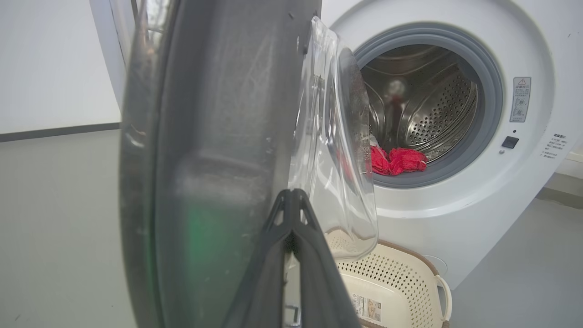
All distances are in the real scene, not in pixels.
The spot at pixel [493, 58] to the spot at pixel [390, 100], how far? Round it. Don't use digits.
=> Sixteen inches
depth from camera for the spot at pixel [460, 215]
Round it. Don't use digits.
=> Nineteen inches
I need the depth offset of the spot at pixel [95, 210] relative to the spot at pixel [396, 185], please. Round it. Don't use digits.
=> Nine inches
